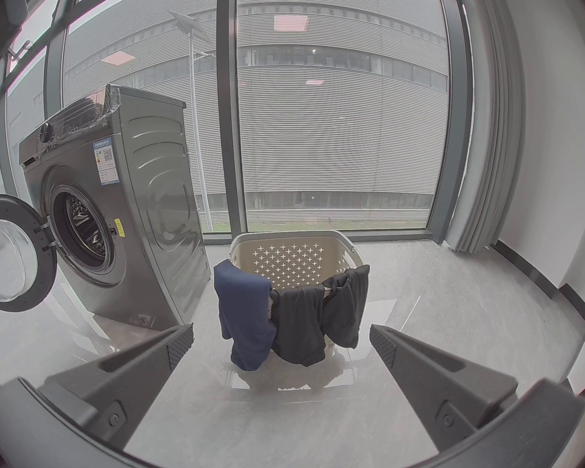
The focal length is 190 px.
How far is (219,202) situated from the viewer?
116.7cm

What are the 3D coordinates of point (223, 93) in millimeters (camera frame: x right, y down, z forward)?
(-330, -696, 765)

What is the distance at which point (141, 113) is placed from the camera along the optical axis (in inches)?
14.26

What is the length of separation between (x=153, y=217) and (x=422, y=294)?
1.190 m

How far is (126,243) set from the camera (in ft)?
1.356

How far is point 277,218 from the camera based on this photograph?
1285 millimetres

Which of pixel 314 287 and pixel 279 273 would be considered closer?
pixel 314 287

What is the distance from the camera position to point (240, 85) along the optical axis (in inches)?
34.31

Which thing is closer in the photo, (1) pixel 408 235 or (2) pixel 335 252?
(2) pixel 335 252

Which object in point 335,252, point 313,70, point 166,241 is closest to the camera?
point 166,241

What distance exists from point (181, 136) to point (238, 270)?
0.558 meters

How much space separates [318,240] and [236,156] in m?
0.663

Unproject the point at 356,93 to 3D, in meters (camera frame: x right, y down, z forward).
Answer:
(0.387, -0.817, 0.935)

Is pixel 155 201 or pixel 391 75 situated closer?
pixel 155 201

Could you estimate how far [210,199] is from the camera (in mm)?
1153

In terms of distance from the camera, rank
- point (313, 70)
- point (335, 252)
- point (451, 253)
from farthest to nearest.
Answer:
point (451, 253) > point (313, 70) > point (335, 252)

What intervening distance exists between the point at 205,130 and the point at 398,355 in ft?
3.957

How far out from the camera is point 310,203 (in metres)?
1.254

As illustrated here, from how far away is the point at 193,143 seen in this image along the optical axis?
0.964 metres

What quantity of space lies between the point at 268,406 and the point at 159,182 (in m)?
0.754

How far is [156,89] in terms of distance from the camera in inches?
30.62

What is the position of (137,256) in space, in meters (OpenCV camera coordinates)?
(-0.436, 0.065, 0.435)

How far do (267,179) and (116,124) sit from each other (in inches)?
35.60
